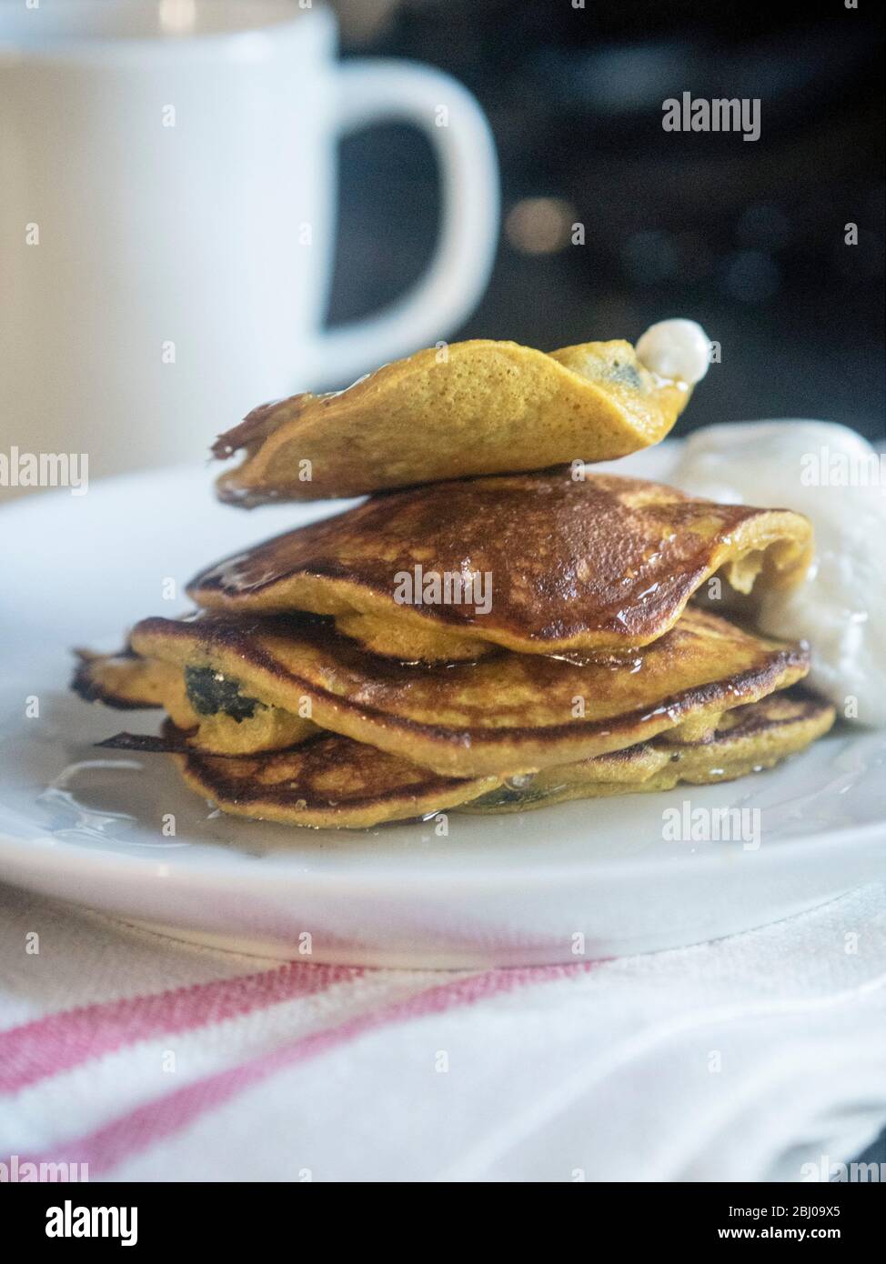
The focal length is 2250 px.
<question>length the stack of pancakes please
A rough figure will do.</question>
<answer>4 in</answer>
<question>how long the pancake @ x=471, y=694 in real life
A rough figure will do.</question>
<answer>3 in</answer>
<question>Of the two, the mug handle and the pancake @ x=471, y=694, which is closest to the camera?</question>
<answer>the pancake</answer>
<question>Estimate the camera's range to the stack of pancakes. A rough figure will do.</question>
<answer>11 in</answer>
